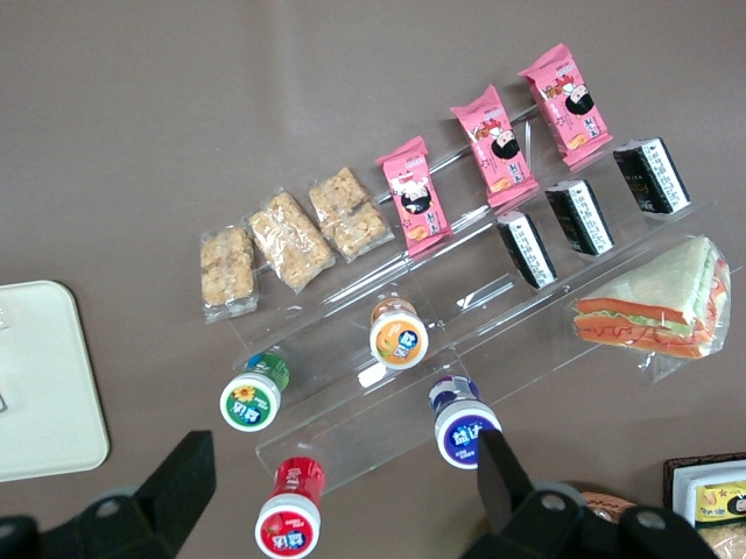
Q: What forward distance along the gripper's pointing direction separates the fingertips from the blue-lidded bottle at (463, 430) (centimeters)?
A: 20.5 cm.
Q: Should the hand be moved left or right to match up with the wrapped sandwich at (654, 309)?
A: Right.
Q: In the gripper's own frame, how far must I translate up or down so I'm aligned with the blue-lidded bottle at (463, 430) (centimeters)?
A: Down by 9.8 cm.
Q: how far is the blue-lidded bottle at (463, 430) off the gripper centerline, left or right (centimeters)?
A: Right by 7.9 cm.
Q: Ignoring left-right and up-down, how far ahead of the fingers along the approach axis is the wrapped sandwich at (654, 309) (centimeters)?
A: 20.8 cm.
